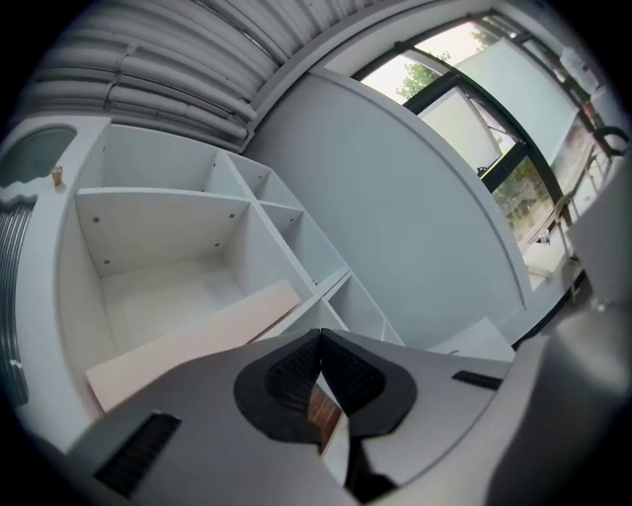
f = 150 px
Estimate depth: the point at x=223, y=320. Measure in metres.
0.169
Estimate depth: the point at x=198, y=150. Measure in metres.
0.385
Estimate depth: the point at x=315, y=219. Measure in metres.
1.007
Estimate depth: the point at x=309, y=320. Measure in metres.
0.384
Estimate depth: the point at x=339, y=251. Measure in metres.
0.969
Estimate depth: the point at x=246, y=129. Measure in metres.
0.912
